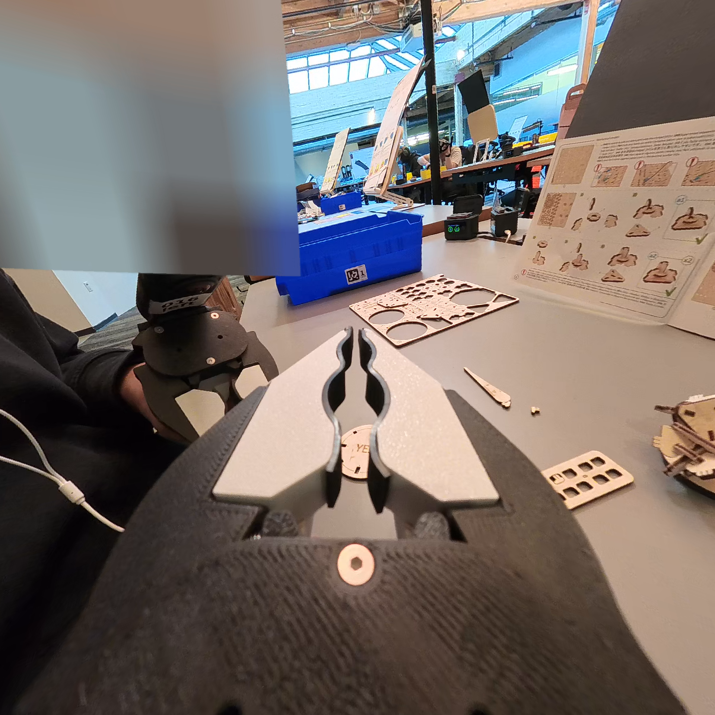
**What's the depth of point (703,458) in this frame (m)?**
~0.154 m

**If you measured straight from point (167,352) to point (612,159) with a ruler, what would you get (m)?**
~0.460 m

**Which one is closer up, point (612,159) or point (167,352)?**
point (167,352)

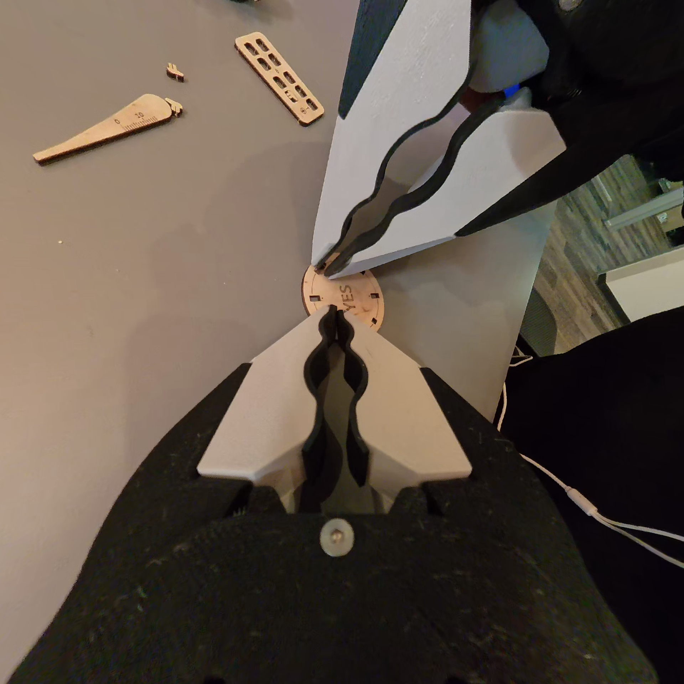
**What's the depth of point (276,148) in this frame (m)?**
~0.160 m

**If you measured straight from point (280,592) to point (426,90) with a ruler, what would you get (m)?**
~0.127 m

**Which one is closer up, point (280,592) or point (426,90)?**
point (280,592)

